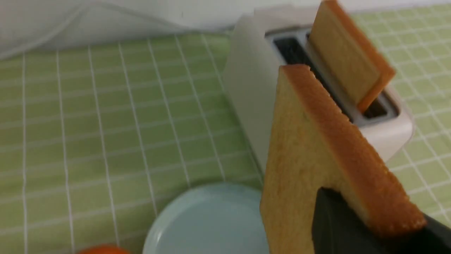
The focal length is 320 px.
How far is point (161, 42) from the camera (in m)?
0.55
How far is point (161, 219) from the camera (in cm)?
36.9
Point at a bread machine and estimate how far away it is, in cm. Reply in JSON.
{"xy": [270, 45], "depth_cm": 34.3}
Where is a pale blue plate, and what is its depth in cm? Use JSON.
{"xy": [209, 223], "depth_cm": 38.5}
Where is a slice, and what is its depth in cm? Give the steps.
Position in the image: (360, 69)
Endpoints: (328, 68), (366, 37)
Span in pixels = √((366 - 328)² + (68 - 37)²) = 49 px
Actual span ≈ 5.0 cm
Depth = focal length × actual span / span in pixels = 320 × 5.0 / 49 = 32.7 cm
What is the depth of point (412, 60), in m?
0.62
